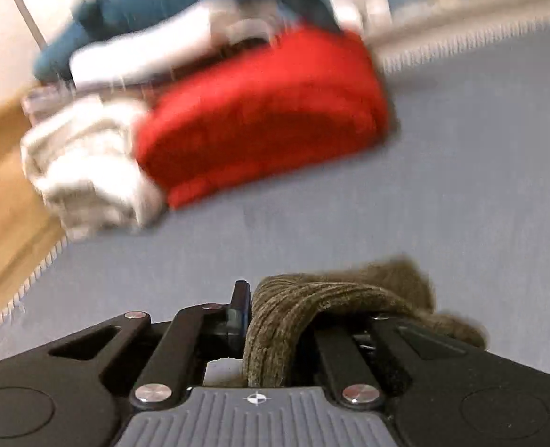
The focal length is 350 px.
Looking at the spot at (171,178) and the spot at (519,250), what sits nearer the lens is the spot at (519,250).
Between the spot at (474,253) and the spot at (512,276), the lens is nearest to the spot at (512,276).
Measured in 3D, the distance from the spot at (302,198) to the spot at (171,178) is 0.387 metres.
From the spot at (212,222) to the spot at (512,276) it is 0.595 metres.
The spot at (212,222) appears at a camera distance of 0.758 metres.
